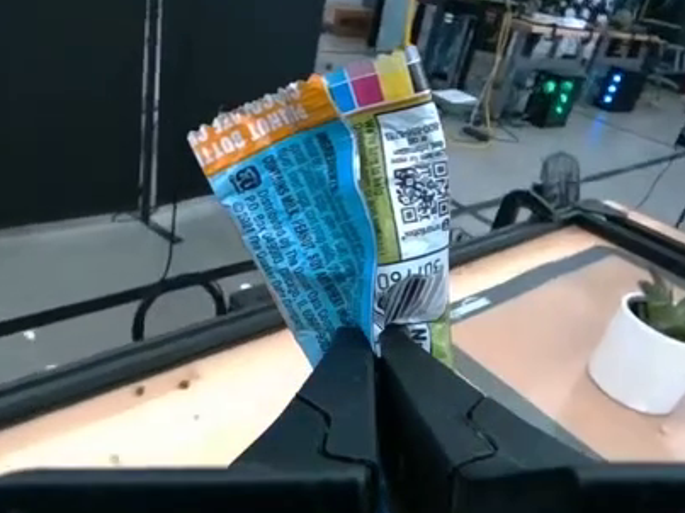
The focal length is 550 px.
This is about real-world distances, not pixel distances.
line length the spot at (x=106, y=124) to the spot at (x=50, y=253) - 0.51 m.
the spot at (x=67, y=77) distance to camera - 1.81 m.
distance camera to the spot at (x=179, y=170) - 2.28 m.
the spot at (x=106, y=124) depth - 1.98 m.
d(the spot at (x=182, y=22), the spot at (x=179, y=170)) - 0.59 m.
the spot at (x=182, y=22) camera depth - 1.97 m.
